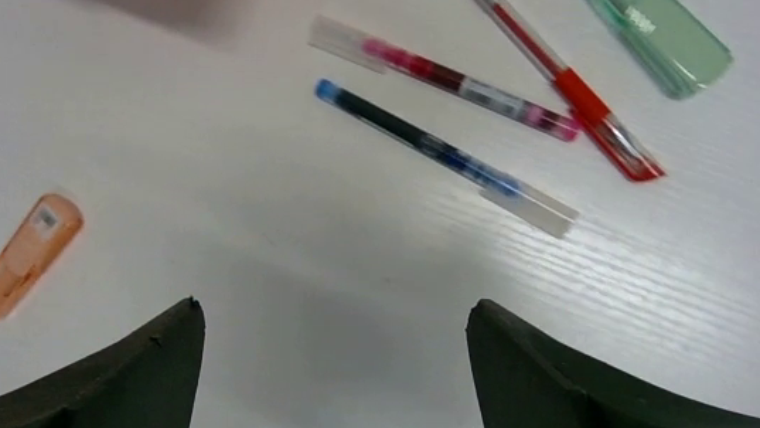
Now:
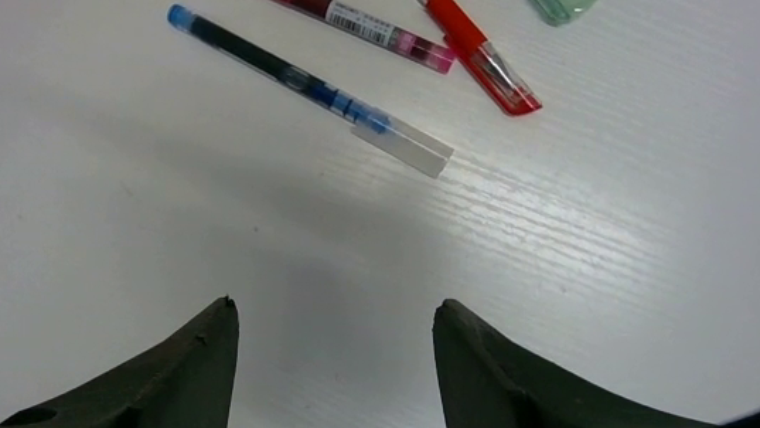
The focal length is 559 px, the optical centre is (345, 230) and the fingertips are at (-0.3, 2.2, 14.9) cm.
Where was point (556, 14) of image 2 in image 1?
[680, 90]
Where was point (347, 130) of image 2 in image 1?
[477, 193]
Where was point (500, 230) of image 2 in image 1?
[622, 289]
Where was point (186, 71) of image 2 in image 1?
[328, 137]
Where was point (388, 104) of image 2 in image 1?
[515, 169]
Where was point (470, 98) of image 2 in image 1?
[594, 165]
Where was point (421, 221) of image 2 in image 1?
[543, 279]
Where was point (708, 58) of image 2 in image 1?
out of view
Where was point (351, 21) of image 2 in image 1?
[484, 95]
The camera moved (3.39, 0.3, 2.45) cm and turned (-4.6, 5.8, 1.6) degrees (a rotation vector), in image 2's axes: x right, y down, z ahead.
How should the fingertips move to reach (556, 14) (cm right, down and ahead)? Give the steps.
In image 1: (680, 90)
Lens distortion: small
Corrected for the turn = (680, 90) rotated by (4.6, -5.8, -1.6) degrees = (610, 42)
Parallax in x = 610 - 556 = 54 px
Pixels from centre = 610 - 345 = 265 px
Depth = (focal length * move right - pixels from centre * move ahead) / parallax = (559 * 3.39 - 265 * 2.45) / 54 = (1895.01 - 649.25) / 54 = 1245.76 / 54 = 23.1 cm
Right of the camera = (x - centre x) * depth / focal length = (556 - 345) * 23.1 / 559 = 8.7 cm
Down from the camera = (y - centre y) * depth / focal length = (14 - 230) * 23.1 / 559 = -8.9 cm
From the fingertips = (right, down, depth) - fingertips = (8.7, -8.9, 23.1) - (-0.3, 2.2, 14.9) = (9.0, -11.1, 8.2) cm
Would closing now pinch that exact spot? no
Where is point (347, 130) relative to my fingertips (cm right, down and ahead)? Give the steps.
In image 1: (477, 193)
Lens distortion: small
Corrected for the turn = (477, 193) rotated by (4.6, -5.8, -1.6) degrees = (418, 146)
Parallax in x = 418 - 347 = 71 px
Pixels from centre = 418 - 345 = 73 px
Depth = (focal length * move right - pixels from centre * move ahead) / parallax = (559 * 3.39 - 73 * 2.45) / 71 = (1895.01 - 178.85) / 71 = 1716.16 / 71 = 24.2 cm
Right of the camera = (x - centre x) * depth / focal length = (347 - 345) * 24.2 / 559 = 0.1 cm
Down from the camera = (y - centre y) * depth / focal length = (130 - 230) * 24.2 / 559 = -4.3 cm
From the fingertips = (right, down, depth) - fingertips = (0.1, -4.3, 24.2) - (-0.3, 2.2, 14.9) = (0.4, -6.5, 9.3) cm
Would closing now pinch that exact spot? no
